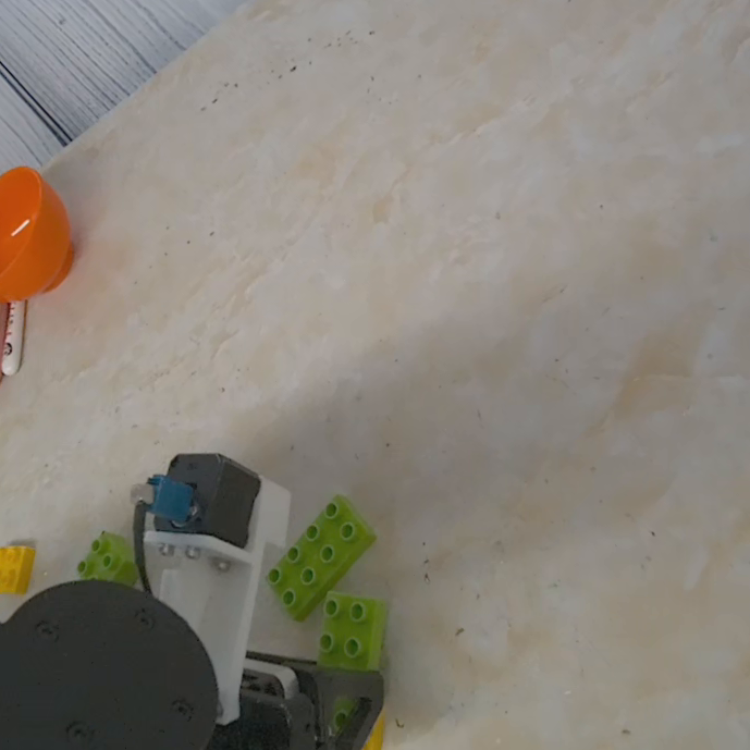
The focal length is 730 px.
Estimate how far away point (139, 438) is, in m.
0.506
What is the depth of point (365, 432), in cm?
41.7
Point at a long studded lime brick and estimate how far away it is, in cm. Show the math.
Pixel: (335, 538)
Endpoints: (282, 601), (357, 514)
Span in the image = √((357 − 282)² + (601 − 514)²) = 115 px
Actual span ≈ 6.2 cm
Depth = focal length × actual span ÷ span in the image = 730 × 6.2 ÷ 115 = 39.4 cm
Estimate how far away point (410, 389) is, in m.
0.410
